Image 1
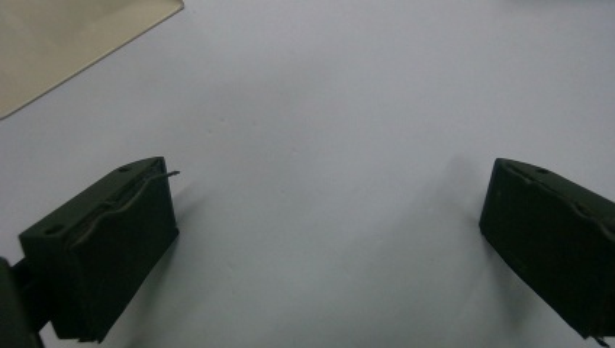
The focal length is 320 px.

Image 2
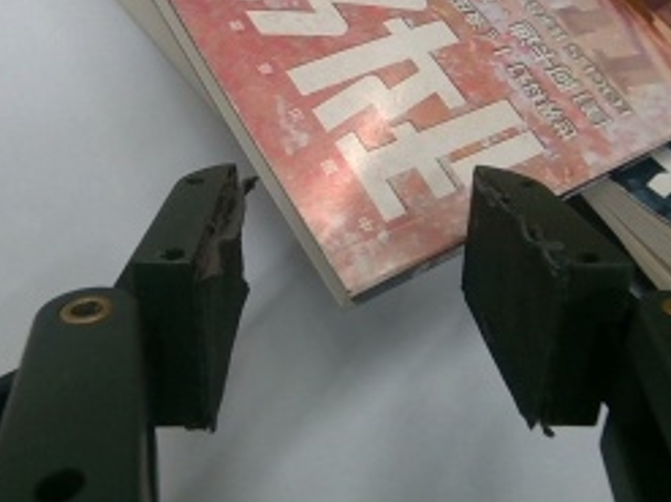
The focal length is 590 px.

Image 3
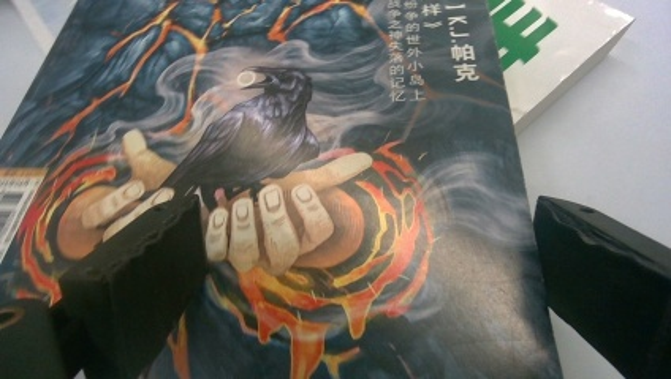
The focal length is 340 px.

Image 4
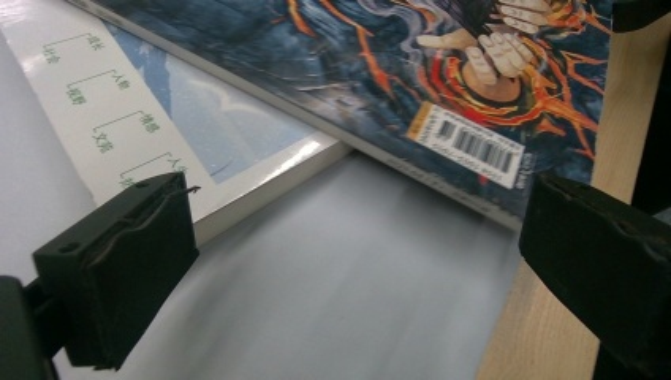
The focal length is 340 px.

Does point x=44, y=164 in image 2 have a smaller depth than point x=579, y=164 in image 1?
No.

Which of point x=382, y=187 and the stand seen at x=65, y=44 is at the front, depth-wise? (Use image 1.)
Point x=382, y=187.

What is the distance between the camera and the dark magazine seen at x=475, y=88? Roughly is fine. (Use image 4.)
0.14 m.

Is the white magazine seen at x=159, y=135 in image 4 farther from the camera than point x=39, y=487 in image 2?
Yes.

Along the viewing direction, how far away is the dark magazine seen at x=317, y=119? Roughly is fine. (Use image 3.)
0.10 m.

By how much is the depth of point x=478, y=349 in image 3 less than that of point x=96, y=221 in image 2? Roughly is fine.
0.06 m.

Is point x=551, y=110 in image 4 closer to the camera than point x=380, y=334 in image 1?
No.

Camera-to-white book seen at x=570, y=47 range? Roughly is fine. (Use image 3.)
0.12 m.

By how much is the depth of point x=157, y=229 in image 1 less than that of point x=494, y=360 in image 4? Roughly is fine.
0.05 m.

